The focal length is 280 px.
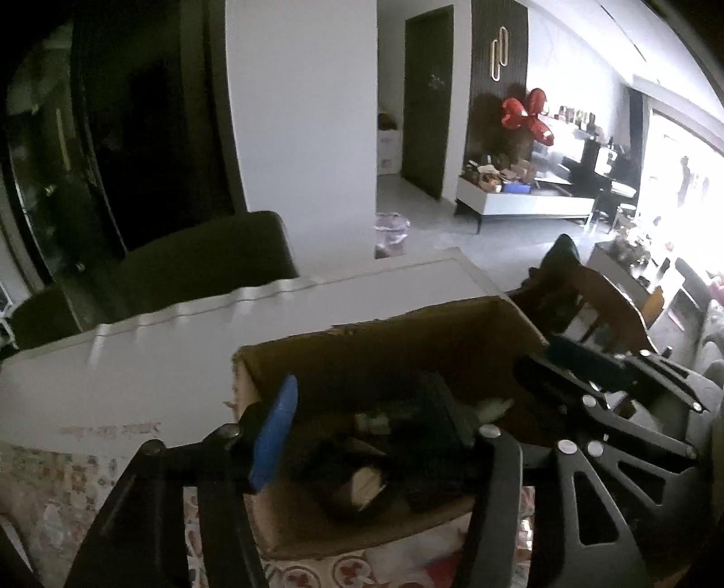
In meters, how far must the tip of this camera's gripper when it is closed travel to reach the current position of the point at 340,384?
0.125

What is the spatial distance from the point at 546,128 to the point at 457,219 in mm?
1258

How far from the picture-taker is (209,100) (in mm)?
777

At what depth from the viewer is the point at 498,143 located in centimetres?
196.6

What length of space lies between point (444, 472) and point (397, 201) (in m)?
2.822

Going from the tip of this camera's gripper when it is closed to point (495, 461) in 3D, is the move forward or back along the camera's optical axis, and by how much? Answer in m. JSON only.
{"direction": "back", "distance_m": 0.069}

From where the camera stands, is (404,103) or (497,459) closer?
(497,459)

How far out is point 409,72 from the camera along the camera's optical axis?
7.424 ft

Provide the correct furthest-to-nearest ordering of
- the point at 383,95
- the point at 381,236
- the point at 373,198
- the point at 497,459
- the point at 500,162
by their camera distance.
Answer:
the point at 383,95
the point at 500,162
the point at 381,236
the point at 373,198
the point at 497,459

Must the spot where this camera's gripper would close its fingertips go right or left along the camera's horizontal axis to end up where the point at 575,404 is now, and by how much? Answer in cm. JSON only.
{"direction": "right", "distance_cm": 8.8}

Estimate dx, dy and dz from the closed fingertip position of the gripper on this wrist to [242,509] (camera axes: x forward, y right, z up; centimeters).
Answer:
(-8.1, -2.8, -1.4)

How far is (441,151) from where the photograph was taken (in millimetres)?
2319

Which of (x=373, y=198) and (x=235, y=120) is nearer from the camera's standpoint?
(x=235, y=120)

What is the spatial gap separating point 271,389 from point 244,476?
171 millimetres

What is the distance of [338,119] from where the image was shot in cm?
96.1

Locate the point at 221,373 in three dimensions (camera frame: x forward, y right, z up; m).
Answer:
(0.350, -0.193, -0.093)

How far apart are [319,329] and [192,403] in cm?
21.7

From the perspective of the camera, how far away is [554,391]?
3.83 inches

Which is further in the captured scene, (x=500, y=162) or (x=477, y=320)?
(x=500, y=162)

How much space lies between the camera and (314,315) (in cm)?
43.2

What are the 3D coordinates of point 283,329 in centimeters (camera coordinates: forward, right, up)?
(41.1, -11.4, -3.4)

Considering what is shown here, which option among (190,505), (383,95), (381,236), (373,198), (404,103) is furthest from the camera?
(383,95)

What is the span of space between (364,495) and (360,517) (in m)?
0.036

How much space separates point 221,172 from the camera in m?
1.022

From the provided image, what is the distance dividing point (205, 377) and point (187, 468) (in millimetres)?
333

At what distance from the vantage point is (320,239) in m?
1.338

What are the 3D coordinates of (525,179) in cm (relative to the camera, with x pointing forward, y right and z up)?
(197.6, 148.7, 114.2)
